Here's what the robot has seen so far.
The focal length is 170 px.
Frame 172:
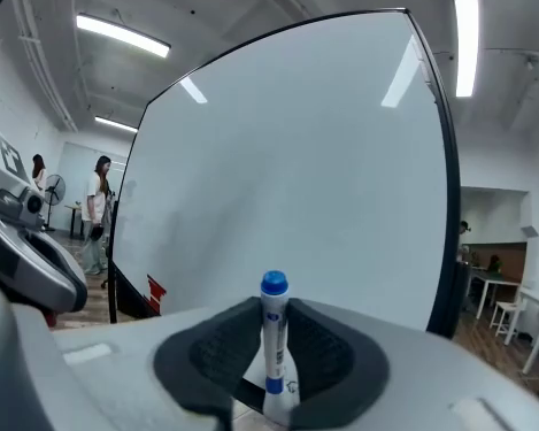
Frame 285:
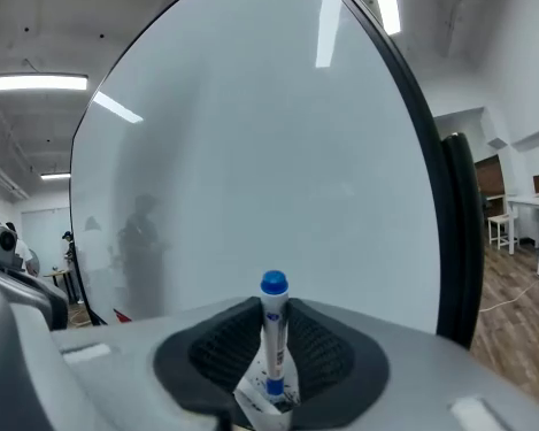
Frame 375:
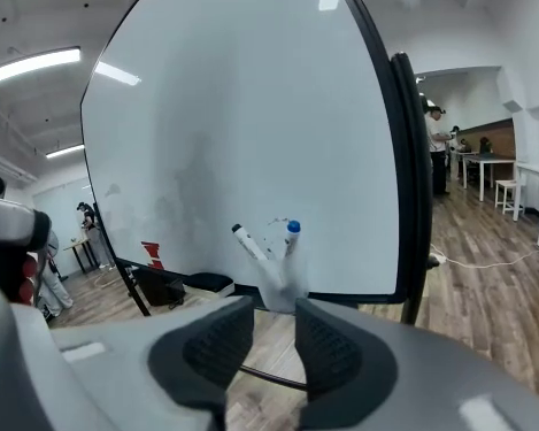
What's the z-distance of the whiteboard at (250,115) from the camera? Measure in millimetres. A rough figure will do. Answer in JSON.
{"value_mm": 242}

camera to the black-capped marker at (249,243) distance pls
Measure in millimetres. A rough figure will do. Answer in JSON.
{"value_mm": 242}

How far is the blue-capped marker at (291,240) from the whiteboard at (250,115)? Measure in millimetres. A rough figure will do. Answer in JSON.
{"value_mm": 195}

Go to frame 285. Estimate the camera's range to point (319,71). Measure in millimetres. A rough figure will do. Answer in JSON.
{"value_mm": 149}

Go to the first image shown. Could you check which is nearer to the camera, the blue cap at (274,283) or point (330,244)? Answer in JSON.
{"value": "blue cap at (274,283)"}

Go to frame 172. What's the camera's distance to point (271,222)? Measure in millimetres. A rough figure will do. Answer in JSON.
{"value_mm": 308}

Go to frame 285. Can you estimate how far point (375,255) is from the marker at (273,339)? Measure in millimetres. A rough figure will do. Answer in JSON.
{"value_mm": 114}

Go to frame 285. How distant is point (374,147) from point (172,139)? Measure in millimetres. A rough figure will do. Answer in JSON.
{"value_mm": 270}

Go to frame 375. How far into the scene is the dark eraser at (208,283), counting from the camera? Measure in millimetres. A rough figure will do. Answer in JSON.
{"value_mm": 337}

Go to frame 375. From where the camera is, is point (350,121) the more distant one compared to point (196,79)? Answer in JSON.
{"value": false}

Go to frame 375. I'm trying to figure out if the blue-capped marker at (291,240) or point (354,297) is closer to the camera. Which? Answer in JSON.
{"value": "blue-capped marker at (291,240)"}

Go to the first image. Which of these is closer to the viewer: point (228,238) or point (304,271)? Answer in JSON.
{"value": "point (304,271)"}

